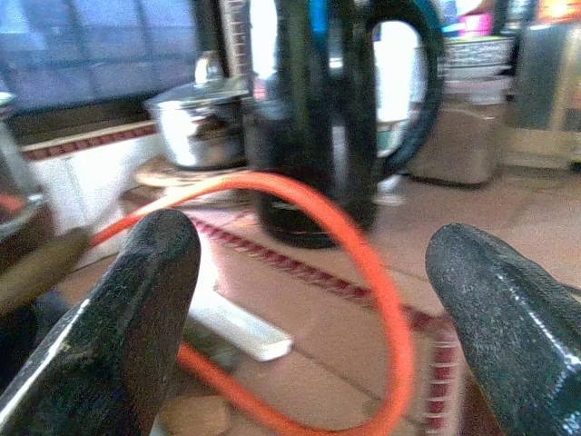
Q: Tell me the distance between point (34,217) and point (161,180). Answer in inches. Spell it out.
A: eleven inches
Q: how far away is point (34,217) from the camera in this shot
Answer in inches. Spell it out.
A: eleven inches
Q: Compute the depth of point (181,296) in camera coordinates. Answer in inches. Spell it out.
A: three inches
Q: Give me the depth of the white strip at (240,323). Answer in inches. Spell it out.
A: seventeen inches
